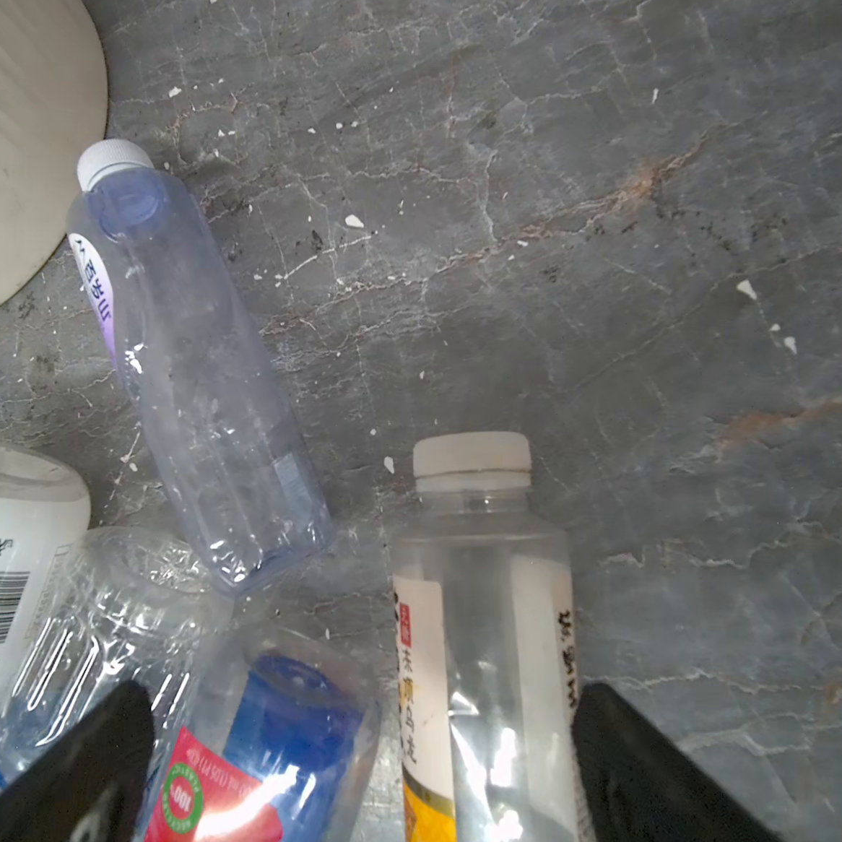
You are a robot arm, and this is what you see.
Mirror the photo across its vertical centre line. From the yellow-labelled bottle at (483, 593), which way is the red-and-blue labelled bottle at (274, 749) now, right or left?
right
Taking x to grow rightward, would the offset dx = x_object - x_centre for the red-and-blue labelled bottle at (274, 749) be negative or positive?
negative
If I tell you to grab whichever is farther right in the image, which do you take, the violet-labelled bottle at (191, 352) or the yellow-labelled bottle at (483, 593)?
the yellow-labelled bottle
